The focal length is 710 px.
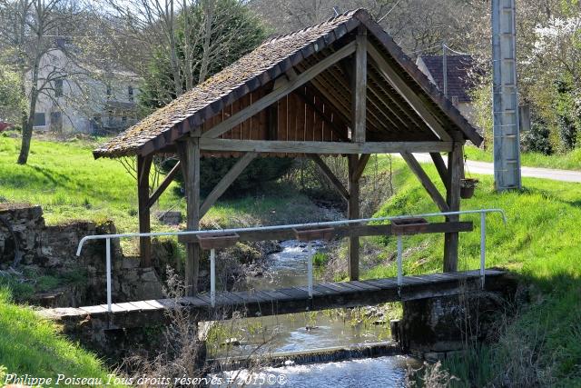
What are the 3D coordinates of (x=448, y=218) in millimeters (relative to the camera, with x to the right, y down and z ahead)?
(2455, 382, 11031)

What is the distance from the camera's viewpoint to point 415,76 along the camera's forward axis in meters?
10.1

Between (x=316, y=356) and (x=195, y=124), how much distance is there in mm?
3825

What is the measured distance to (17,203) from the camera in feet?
35.1

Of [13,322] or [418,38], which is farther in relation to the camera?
[418,38]

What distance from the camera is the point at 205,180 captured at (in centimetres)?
2144

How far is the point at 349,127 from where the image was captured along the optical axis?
1251cm

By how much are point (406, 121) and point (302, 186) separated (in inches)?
549

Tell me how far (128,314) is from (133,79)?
18313mm

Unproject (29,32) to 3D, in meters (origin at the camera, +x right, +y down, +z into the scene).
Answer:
(-9.89, -6.12, 26.81)

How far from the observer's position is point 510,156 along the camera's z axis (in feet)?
47.6

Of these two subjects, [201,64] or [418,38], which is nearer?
[201,64]

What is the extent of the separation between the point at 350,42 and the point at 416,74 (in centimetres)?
104

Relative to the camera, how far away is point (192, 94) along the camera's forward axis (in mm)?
11039

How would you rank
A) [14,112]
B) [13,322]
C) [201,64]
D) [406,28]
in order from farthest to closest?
[406,28] → [14,112] → [201,64] → [13,322]

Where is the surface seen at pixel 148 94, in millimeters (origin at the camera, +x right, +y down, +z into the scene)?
(-4241, -2953, 21125)

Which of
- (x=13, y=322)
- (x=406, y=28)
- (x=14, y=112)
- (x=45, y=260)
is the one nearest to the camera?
(x=13, y=322)

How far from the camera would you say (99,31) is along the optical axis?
24500mm

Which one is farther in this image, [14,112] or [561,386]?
[14,112]

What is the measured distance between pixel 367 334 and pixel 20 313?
19.6 feet

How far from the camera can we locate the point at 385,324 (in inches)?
482

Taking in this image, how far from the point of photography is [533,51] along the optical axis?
23547 mm

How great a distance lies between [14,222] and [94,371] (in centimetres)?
416
